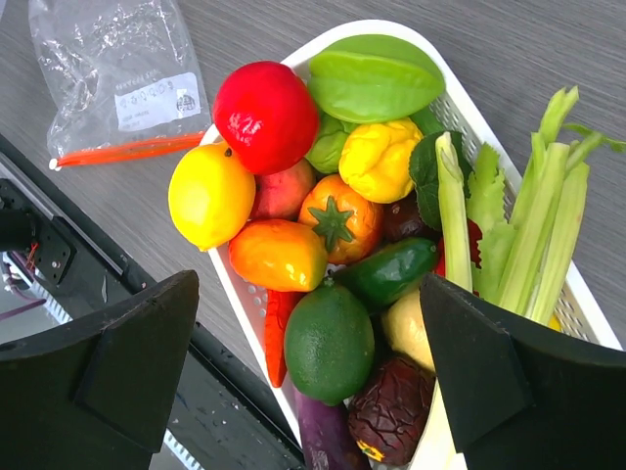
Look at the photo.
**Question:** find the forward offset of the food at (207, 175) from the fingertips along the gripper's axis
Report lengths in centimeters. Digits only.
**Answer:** 13.6

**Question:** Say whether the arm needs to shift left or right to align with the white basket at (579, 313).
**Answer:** right

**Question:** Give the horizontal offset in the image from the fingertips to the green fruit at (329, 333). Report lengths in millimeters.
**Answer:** right: 13

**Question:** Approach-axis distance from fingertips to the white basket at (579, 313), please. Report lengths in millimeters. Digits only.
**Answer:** 29

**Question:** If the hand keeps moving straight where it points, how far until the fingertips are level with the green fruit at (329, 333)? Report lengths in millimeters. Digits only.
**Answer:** 34

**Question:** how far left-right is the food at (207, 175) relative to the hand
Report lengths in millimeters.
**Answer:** left: 78

